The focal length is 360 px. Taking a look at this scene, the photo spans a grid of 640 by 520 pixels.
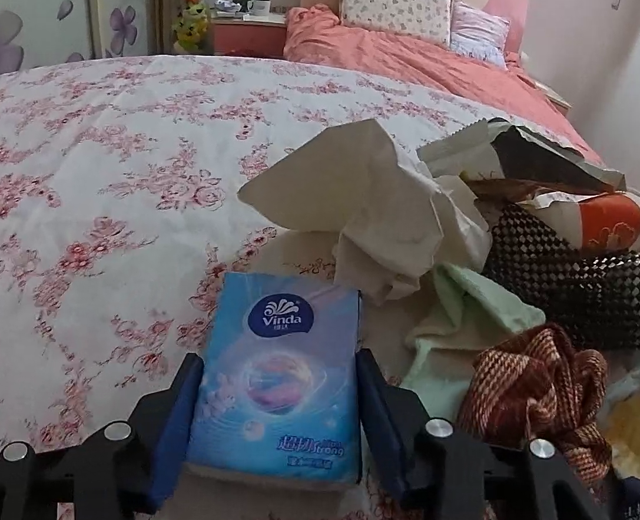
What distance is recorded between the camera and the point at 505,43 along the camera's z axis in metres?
1.883

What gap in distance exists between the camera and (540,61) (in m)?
2.075

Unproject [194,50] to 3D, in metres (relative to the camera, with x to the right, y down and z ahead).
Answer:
(-0.716, -1.267, 1.829)

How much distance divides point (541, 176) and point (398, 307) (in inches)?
4.17

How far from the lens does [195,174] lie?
7.72 inches

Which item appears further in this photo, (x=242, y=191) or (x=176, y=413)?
(x=242, y=191)

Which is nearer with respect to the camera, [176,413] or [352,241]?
[176,413]

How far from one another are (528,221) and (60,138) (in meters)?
0.314

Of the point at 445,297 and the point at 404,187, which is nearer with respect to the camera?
the point at 404,187

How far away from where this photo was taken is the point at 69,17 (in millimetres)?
911

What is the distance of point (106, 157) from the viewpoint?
0.195 meters

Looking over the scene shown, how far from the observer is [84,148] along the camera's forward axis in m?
0.198

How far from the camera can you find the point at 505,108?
1.290m

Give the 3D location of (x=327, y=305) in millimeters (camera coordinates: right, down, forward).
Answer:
(3, 16, 126)

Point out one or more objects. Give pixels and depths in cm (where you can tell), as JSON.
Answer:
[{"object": "black net", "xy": [580, 287]}, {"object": "flowered tablecloth", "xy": [15, 217], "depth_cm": 14.9}, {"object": "orange cup", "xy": [612, 227]}, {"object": "blue Vinda tissue pack", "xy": [278, 377], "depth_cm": 10.6}, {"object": "pale green cloth", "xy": [469, 310], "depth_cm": 14.5}, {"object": "red plaid scrunchie", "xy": [534, 387], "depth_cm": 9.5}]

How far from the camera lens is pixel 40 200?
0.160 m

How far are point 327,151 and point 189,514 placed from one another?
0.130m

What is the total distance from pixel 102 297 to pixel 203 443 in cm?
8.2
